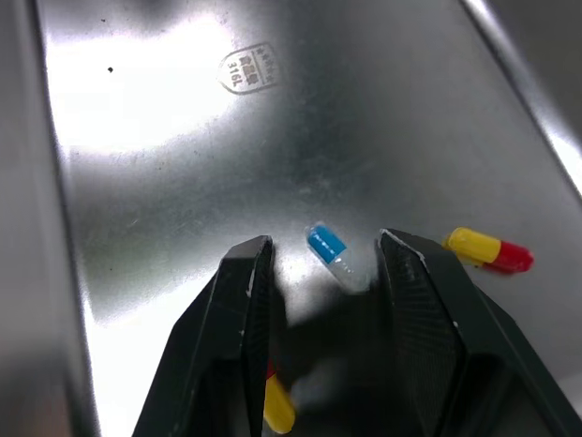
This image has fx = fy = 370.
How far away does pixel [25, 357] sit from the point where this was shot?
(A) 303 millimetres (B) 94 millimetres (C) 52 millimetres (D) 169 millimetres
B
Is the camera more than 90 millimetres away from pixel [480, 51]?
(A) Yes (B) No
A
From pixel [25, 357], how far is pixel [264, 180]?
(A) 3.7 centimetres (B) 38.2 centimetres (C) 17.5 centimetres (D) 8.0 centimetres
D
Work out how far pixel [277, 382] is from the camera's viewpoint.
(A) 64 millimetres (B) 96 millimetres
B
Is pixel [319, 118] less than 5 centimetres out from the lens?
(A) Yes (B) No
B
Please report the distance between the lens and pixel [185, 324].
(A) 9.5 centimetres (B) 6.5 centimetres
B
